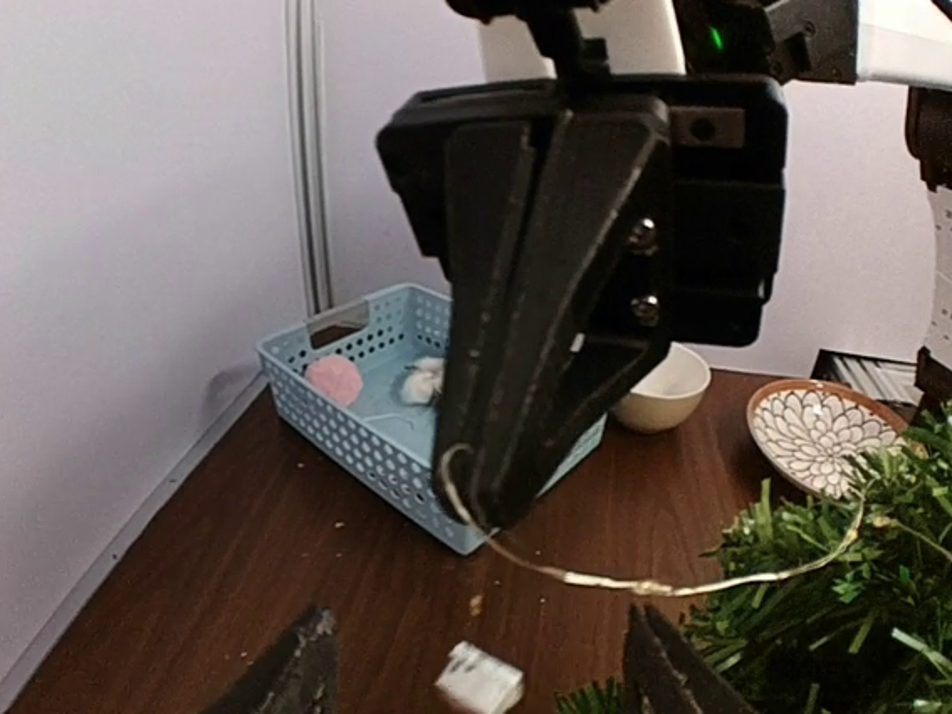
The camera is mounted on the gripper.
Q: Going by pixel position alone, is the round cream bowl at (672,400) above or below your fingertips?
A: above
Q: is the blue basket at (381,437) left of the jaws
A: yes
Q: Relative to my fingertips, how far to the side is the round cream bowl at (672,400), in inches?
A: right by 6.9
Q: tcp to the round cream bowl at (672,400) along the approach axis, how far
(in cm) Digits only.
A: 36.7
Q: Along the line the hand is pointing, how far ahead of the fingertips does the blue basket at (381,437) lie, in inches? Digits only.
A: 10.8
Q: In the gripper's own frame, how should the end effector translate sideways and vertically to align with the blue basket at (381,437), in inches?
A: left by 2.9, down by 5.6
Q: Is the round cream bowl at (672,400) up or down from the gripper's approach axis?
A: down
